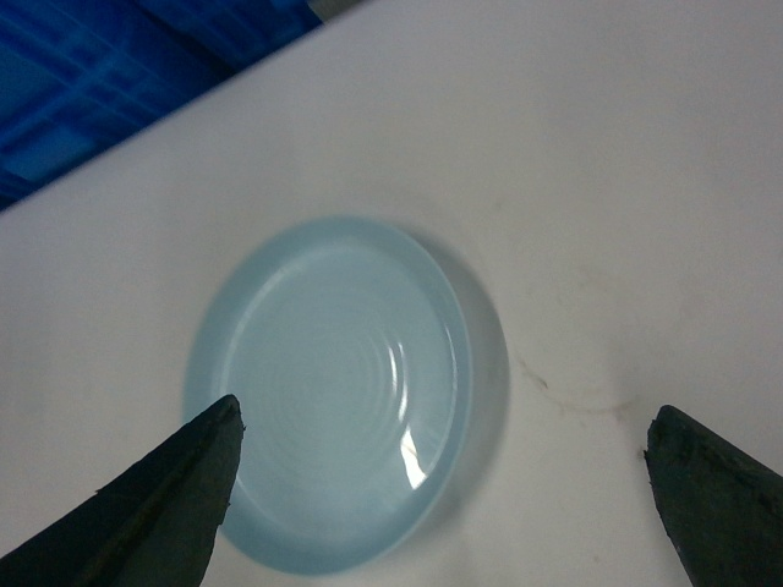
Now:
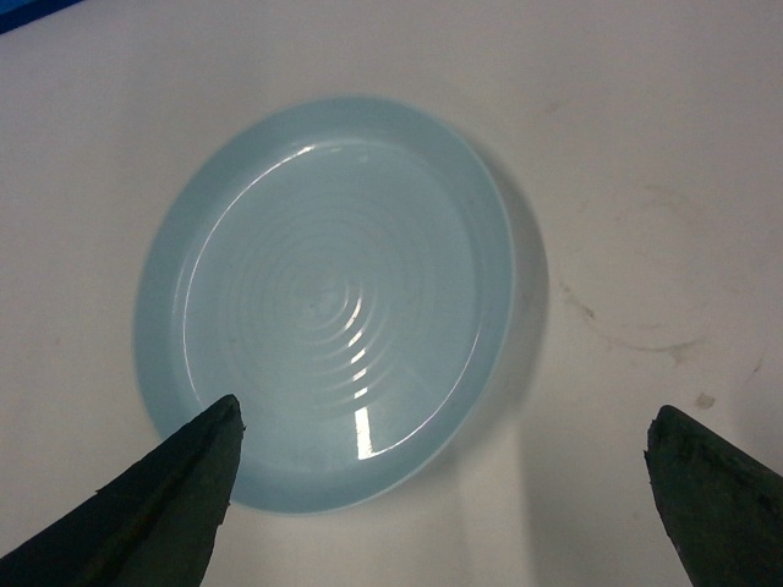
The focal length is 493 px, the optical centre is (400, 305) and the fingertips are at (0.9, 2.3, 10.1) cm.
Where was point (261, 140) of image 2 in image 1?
[272, 254]
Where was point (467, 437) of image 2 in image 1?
[453, 498]
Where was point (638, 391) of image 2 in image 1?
[589, 450]
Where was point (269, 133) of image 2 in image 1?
[278, 248]
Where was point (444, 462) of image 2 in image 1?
[437, 520]
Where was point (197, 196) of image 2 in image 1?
[226, 305]
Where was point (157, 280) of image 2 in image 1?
[199, 379]
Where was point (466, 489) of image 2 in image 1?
[459, 543]
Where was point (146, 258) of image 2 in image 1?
[189, 362]
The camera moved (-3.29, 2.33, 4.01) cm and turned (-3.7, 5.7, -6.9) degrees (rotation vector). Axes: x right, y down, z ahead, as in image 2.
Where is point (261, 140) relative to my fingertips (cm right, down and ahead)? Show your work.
Match in image 1: (272, 254)
Lens distortion: small
Corrected for the turn = (272, 254) rotated by (3.7, -5.7, 6.9) degrees = (226, 201)
Parallax in y = 201 - 140 = 61 px
Pixels from centre = 201 - 305 = -104 px
Depth = (focal length * move down - pixels from centre * move ahead) / parallax = (493 * 2.33 - (-104) * 4.01) / 61 = (1148.69 - (-417.04)) / 61 = 1565.73 / 61 = 25.7 cm
Right of the camera = (x - centre x) * depth / focal length = (261 - 400) * 25.7 / 493 = -7.2 cm
Down from the camera = (y - centre y) * depth / focal length = (140 - 305) * 25.7 / 493 = -8.6 cm
From the fingertips = (right, down, depth) - fingertips = (-7.2, -8.6, 25.7) - (0.9, 2.3, 10.1) = (-8.1, -10.9, 15.6) cm
If I closed now, would that point be between the fingertips? no
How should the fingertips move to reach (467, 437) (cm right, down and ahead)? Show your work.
Match in image 1: (453, 498)
Lens distortion: small
Corrected for the turn = (453, 498) rotated by (3.7, -5.7, 6.9) degrees = (382, 463)
Parallax in x = 382 - 467 = -85 px
Pixels from centre = 382 - 400 = -18 px
Depth = (focal length * move right - pixels from centre * move ahead) / parallax = (493 * (-3.29) - (-18) * 4.01) / (-85) = (-1621.97 - (-72.18)) / (-85) = -1549.79 / (-85) = 18.2 cm
Right of the camera = (x - centre x) * depth / focal length = (467 - 400) * 18.2 / 493 = 2.5 cm
Down from the camera = (y - centre y) * depth / focal length = (437 - 305) * 18.2 / 493 = 4.9 cm
From the fingertips = (right, down, depth) - fingertips = (2.5, 4.9, 18.2) - (0.9, 2.3, 10.1) = (1.6, 2.6, 8.1) cm
If I closed now, would that point be between the fingertips? no
